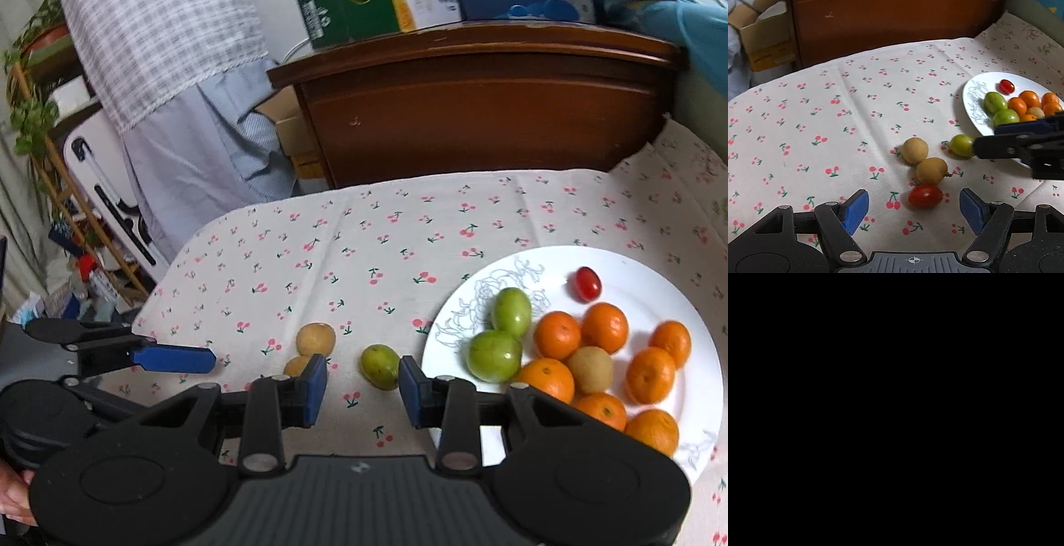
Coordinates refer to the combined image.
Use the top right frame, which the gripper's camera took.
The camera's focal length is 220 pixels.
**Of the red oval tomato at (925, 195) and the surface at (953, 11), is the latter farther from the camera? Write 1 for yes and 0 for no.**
1

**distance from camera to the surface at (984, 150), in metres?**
roughly 0.16 metres

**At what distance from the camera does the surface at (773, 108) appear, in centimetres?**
roughly 26 centimetres

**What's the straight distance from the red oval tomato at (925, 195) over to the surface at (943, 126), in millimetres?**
roughly 104 millimetres

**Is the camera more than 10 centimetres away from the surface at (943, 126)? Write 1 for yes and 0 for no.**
1

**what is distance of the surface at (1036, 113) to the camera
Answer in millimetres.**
roughly 241 millimetres

